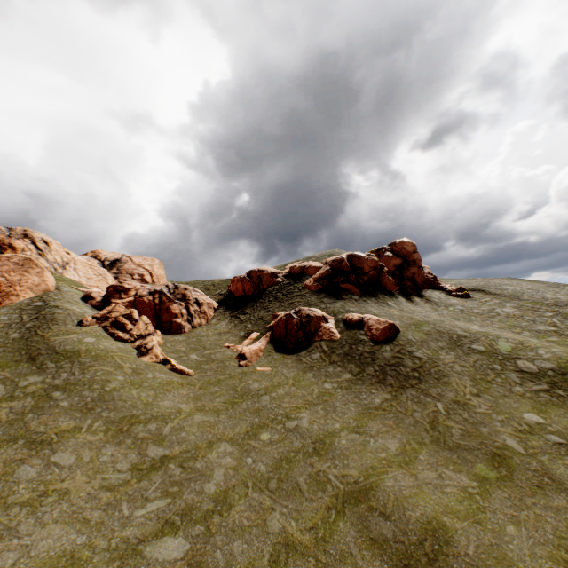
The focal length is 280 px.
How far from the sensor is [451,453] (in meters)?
15.0

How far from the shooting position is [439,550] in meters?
10.4

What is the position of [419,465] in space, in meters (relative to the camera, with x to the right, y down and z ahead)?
(6.79, 9.11, 14.25)

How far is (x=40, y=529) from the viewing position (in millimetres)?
10453

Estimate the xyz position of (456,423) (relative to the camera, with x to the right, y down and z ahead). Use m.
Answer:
(10.23, 8.28, 16.83)

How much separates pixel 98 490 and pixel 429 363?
70.8 feet

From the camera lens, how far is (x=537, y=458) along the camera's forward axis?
1456 cm

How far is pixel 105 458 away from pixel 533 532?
18.7m

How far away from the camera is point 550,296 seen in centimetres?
5259

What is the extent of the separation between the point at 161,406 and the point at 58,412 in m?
5.30

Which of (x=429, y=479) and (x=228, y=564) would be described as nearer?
(x=228, y=564)

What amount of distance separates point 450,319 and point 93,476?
32812 millimetres

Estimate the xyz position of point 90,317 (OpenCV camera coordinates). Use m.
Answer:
(-17.03, 2.92, 24.94)

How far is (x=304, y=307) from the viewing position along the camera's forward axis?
29.2 metres

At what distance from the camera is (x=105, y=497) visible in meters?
12.1

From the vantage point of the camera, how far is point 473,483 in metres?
13.3

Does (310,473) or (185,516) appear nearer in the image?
(185,516)

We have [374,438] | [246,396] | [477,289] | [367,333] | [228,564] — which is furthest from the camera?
[477,289]

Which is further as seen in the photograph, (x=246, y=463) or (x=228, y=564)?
(x=246, y=463)

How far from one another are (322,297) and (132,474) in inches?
928

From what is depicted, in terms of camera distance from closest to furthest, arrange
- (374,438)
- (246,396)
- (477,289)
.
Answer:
(374,438), (246,396), (477,289)

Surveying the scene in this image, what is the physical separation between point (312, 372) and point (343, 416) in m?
5.35

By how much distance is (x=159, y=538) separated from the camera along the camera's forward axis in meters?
11.0
